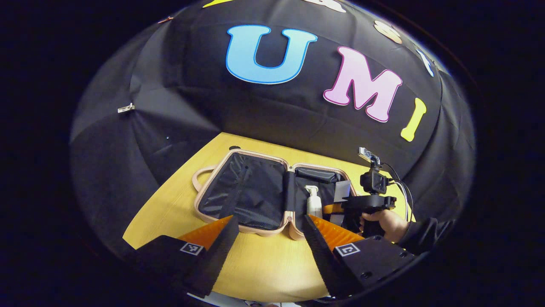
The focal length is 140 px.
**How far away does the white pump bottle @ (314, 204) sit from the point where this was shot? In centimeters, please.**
38.6 cm.

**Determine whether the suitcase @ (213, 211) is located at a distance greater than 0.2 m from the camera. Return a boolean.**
True

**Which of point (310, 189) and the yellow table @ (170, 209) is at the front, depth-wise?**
The yellow table @ (170, 209).

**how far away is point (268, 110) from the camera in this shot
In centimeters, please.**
52.8 cm.

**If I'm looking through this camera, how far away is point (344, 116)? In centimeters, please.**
49.3 cm.

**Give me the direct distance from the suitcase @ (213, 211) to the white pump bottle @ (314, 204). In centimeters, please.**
29.2 cm.

